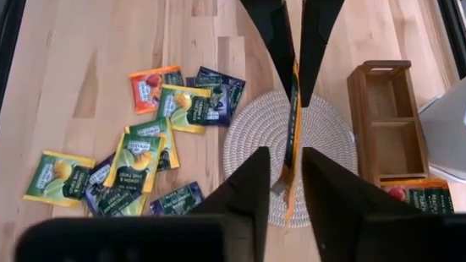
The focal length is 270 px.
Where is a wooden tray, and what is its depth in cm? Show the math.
Position in the image: (390, 118)
Edge pixels: (353, 126), (418, 117)
Apparent size = √((418 - 353)² + (126 - 117)²) = 66 px
Actual size ≈ 8.9 cm
Distance = focal length · actual size / apparent size = 270 · 8.9 / 66 = 36.4 cm
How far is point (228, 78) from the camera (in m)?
0.428
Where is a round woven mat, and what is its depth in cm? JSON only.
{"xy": [251, 140], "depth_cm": 40.0}
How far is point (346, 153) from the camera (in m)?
0.403
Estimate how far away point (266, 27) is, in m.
0.126
